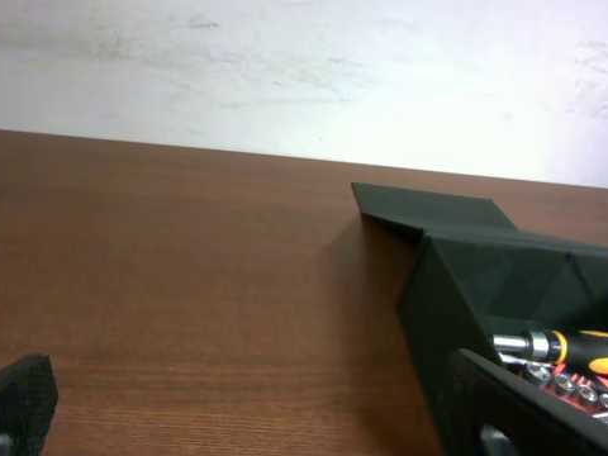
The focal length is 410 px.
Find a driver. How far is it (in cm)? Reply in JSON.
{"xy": [593, 348], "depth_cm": 29.7}
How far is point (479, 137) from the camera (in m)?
0.616
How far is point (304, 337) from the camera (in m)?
0.329
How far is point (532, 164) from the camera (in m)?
0.642
